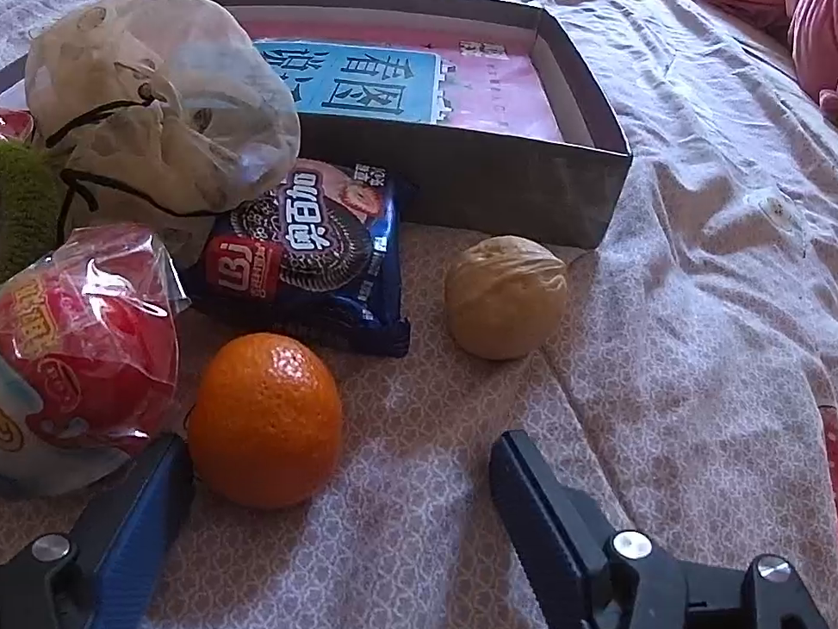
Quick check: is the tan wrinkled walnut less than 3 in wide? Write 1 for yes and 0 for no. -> 1
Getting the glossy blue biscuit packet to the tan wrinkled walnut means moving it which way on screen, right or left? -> right
